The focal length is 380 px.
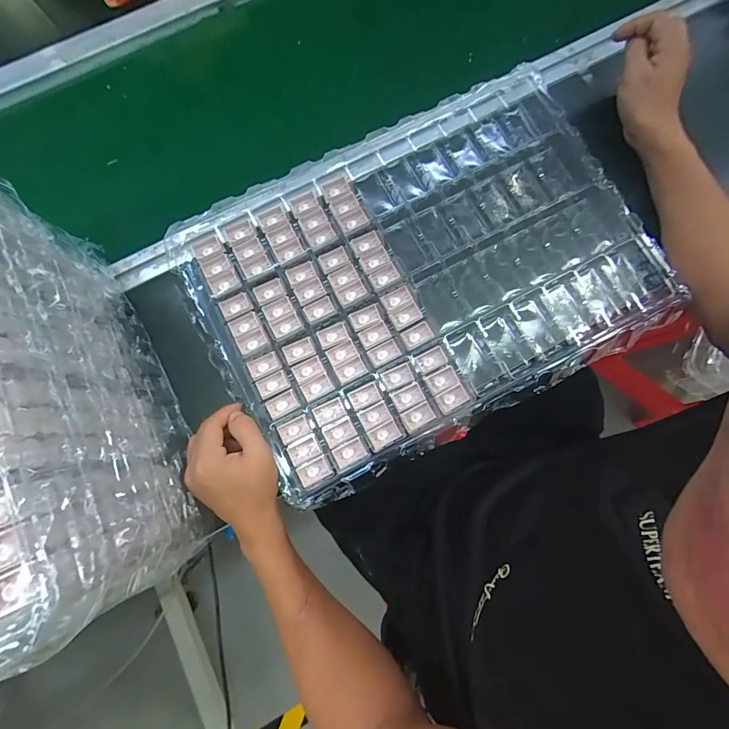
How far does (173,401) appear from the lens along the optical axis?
42.3cm

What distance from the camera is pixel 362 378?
16.63 inches

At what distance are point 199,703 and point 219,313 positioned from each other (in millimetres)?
1024

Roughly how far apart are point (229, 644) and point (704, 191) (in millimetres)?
1396

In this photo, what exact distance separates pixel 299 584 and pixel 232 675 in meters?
0.99

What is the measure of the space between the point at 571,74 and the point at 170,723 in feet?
5.20

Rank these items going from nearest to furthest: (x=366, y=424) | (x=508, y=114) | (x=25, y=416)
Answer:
(x=25, y=416) → (x=366, y=424) → (x=508, y=114)

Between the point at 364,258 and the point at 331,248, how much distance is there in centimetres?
4.1

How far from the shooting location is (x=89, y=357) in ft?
1.10

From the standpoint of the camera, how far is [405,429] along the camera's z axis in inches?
16.08

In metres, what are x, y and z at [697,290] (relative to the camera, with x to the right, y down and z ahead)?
(0.369, -0.082, 0.419)

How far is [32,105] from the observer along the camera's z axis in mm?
526

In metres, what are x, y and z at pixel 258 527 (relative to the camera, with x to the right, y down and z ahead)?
(-0.098, 0.151, 0.350)

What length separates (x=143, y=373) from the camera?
398 mm

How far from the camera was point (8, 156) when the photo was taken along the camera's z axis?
0.56 m

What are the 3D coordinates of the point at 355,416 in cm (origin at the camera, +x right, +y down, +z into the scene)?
(-1.0, 5.7, 41.3)

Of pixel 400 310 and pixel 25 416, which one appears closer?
pixel 25 416

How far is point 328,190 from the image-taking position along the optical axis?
1.521 ft

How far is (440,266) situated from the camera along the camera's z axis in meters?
0.45

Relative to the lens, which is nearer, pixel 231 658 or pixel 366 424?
pixel 366 424

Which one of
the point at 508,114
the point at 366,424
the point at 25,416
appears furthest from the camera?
the point at 508,114

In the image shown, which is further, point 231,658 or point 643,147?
point 231,658

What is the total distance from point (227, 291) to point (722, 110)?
2.779ft
